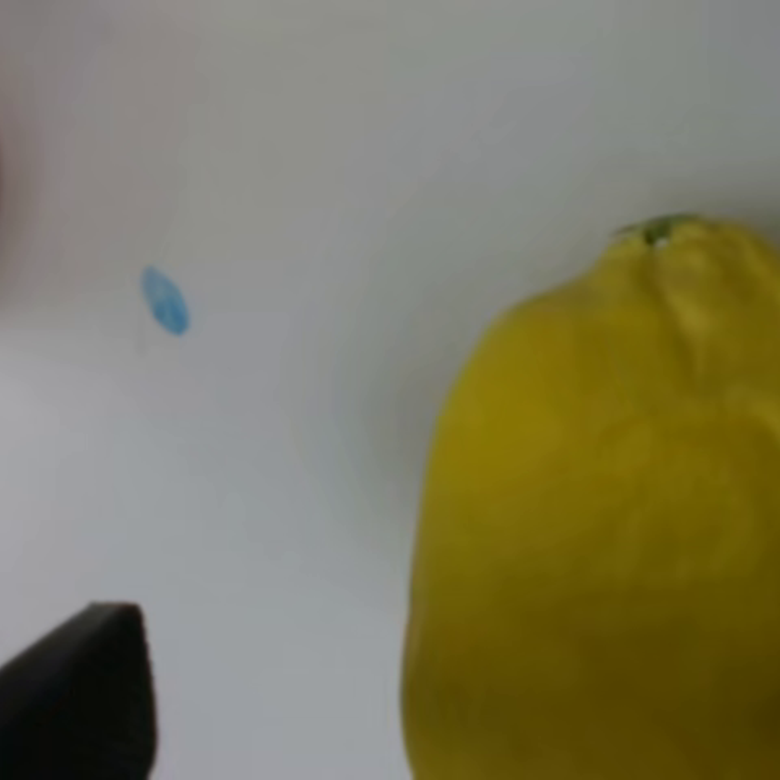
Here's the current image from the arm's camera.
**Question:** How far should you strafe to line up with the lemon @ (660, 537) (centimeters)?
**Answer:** 1.3 centimeters right

